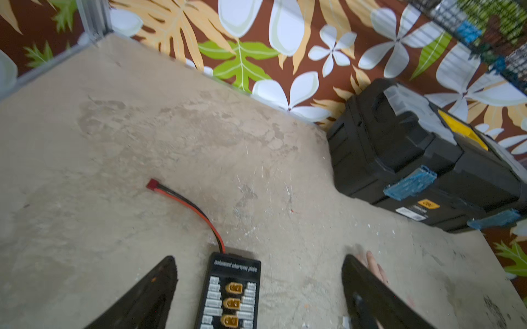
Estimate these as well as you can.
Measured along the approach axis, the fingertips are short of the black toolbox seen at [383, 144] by 23.4 centimeters.
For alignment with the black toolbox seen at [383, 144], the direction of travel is right.
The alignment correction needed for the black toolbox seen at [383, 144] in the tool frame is 21.0 centimeters to the right and 3.1 centimeters down.
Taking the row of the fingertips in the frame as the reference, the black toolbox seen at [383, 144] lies above it.
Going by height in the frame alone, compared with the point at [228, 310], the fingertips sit higher.
